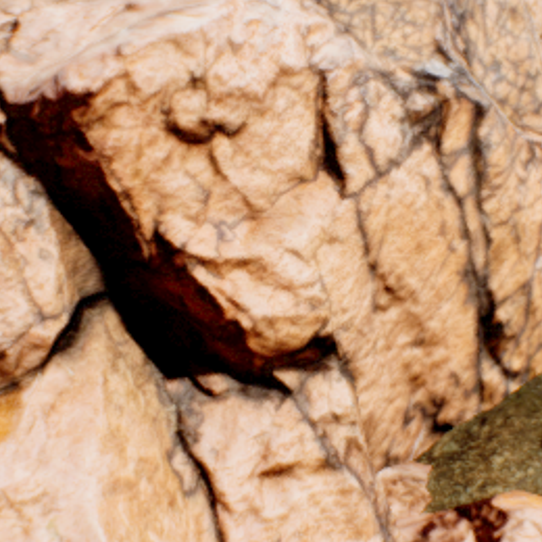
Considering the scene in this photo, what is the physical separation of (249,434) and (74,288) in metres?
5.75

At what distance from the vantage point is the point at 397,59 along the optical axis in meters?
18.6

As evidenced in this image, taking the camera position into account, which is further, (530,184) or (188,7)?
(530,184)

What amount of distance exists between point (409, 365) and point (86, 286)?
987 centimetres

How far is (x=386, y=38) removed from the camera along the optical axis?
1892 centimetres

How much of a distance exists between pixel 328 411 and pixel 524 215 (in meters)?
9.60

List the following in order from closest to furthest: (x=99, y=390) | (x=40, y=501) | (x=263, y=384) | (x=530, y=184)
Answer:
(x=40, y=501)
(x=99, y=390)
(x=263, y=384)
(x=530, y=184)

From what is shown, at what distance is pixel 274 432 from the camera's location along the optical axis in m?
17.3

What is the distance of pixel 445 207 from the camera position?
1922 cm

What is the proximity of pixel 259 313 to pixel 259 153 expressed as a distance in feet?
13.1

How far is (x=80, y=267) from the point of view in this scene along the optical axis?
55.4 feet

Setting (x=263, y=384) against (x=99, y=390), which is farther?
(x=263, y=384)

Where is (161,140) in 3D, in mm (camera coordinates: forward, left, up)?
(15436, 2530, 3054)

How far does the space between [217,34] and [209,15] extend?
588 millimetres

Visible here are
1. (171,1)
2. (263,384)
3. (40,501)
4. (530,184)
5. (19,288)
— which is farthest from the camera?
(530,184)

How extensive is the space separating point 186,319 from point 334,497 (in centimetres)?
586

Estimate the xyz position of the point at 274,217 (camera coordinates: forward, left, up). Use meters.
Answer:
(16.69, -0.09, 1.36)

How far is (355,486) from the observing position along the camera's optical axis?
17205 mm

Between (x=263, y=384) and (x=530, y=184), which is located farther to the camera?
(x=530, y=184)

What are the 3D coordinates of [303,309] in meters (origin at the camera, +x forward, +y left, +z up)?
(16.66, -0.82, -0.93)

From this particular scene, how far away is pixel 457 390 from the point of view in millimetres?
22337

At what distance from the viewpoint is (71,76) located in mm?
14640

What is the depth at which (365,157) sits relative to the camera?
57.0 feet
